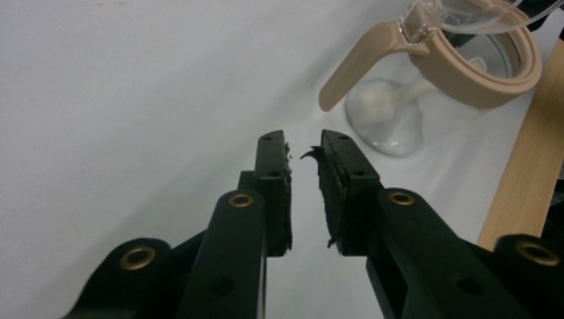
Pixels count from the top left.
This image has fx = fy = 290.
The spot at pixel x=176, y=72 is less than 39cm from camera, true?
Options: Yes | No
Yes
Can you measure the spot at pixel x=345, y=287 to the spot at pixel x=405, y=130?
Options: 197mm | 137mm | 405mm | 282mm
137mm
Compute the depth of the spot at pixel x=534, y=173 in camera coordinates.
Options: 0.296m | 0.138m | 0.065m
0.296m
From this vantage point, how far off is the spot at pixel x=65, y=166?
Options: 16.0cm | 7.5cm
16.0cm
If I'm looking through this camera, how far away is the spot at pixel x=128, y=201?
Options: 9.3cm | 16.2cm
16.2cm
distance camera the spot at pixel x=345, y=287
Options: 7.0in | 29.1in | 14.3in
7.0in
